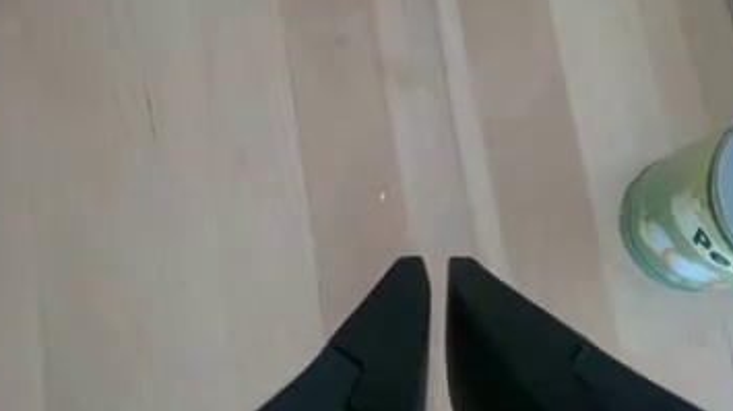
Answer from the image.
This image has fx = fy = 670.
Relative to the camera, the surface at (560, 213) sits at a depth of 337 millimeters.
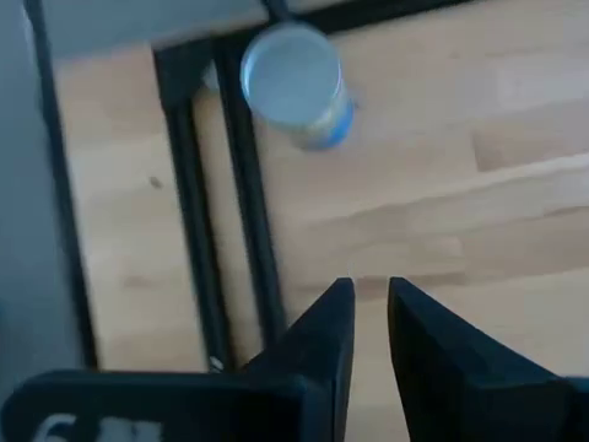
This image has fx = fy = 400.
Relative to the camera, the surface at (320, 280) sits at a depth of 360 millimeters.
